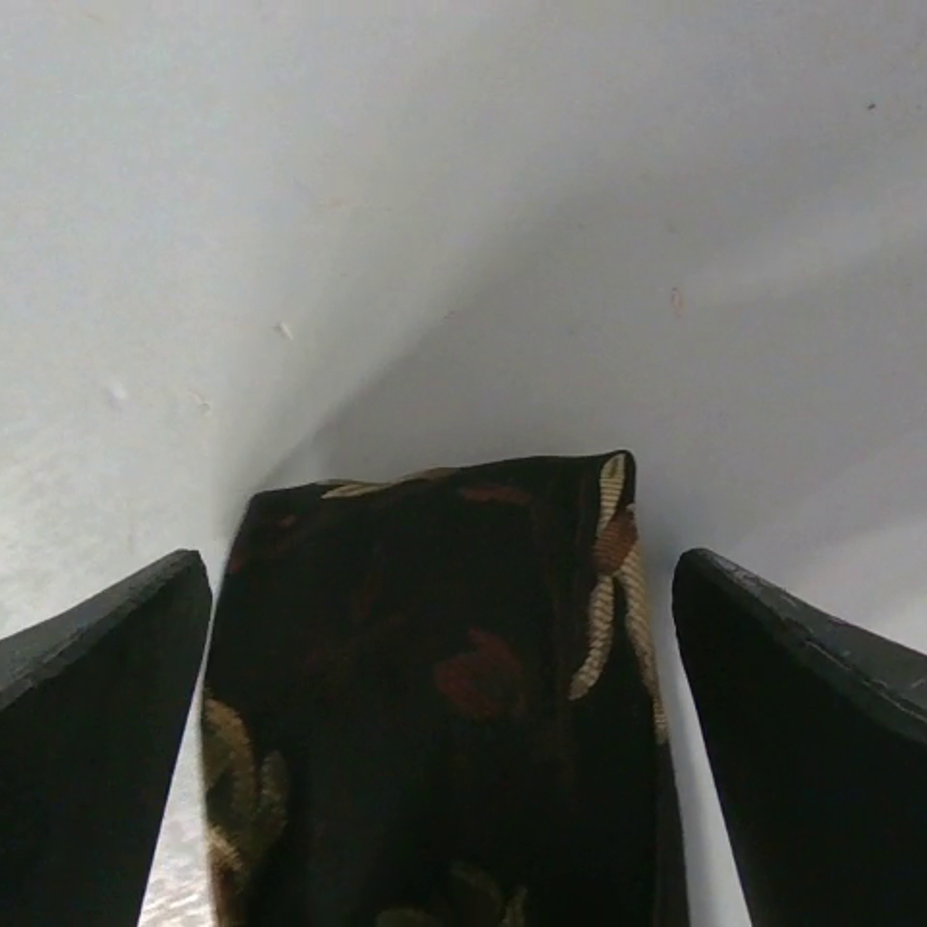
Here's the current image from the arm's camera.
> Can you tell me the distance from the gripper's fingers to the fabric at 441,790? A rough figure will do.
6 centimetres.
